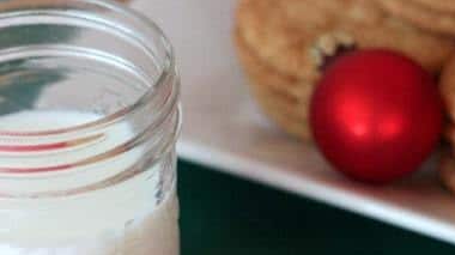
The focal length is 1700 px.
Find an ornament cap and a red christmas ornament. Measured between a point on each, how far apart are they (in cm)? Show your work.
Ornament cap: at (332, 48), depth ~ 50.8 cm
Red christmas ornament: at (376, 115), depth ~ 48.5 cm
Difference across the image ~ 2.6 cm
Depth difference = 50.8 - 48.5 = 2.3 cm
Straight-line distance = sqrt(difference across the image**2 + depth difference**2) = sqrt(2.6**2 + 2.3**2) = 3.5 cm
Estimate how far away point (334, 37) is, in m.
0.510
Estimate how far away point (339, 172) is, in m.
0.512
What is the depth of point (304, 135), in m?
0.526
